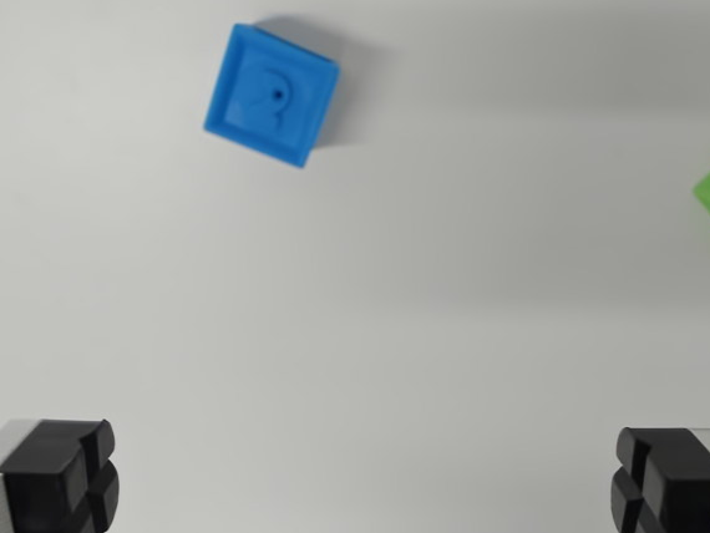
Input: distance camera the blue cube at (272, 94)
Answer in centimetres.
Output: 31.7 centimetres
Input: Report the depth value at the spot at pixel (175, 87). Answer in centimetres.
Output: 36.4 centimetres
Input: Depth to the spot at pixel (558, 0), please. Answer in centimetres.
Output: 34.7 centimetres
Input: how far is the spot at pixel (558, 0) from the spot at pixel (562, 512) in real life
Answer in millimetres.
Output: 349 millimetres
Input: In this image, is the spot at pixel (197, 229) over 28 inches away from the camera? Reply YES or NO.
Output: NO
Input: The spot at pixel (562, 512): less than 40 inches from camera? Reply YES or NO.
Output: YES
